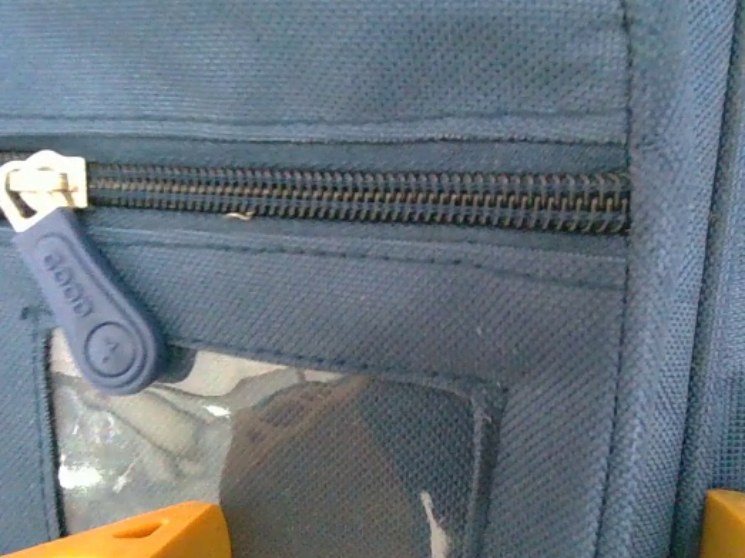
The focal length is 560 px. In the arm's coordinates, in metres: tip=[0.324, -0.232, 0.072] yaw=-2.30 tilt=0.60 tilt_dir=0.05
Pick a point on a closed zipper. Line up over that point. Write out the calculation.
Closed zipper: pixel (355, 194)
Going straight down, the gripper lands at: (461, 527)
Gap right in the image ≈ -0.008 m
Gap up in the image ≈ 0.053 m
Image right, in the arm's axes = (cos(yaw), sin(yaw)) = (cos(-2.30), sin(-2.30)) = (-0.666, -0.746)
Image up, in the arm's axes = (-sin(yaw), cos(yaw)) = (0.746, -0.666)
Move = gap right · image right + gap up · image up = -0.008 · (-0.666, -0.746) + 0.053 · (0.746, -0.666) = (0.045, -0.029) m
Target = tip + move = (0.324, -0.232) + (0.045, -0.029) = (0.369, -0.261) m
Distance to move = √(0.045² + (-0.029)²) = 0.054 m
Lined up before the move (within 0.02 m)? 0.054 ≥ 0.02, so no
